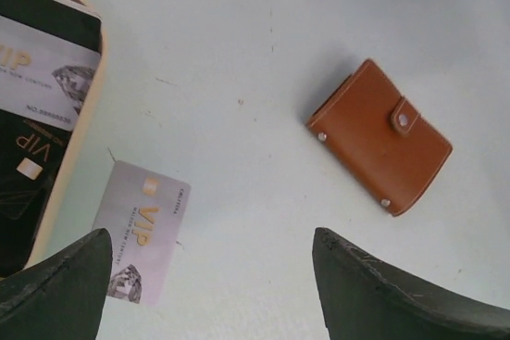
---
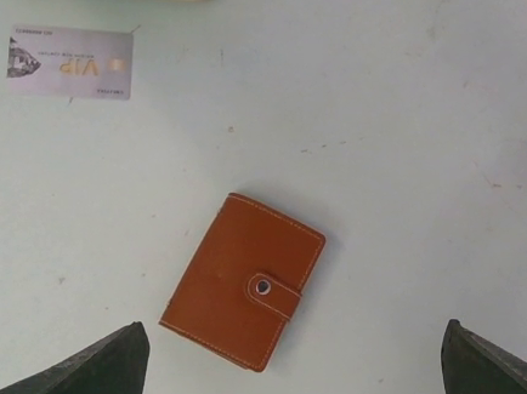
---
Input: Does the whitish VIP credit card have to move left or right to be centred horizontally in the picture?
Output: right
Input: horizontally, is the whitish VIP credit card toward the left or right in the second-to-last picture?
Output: left
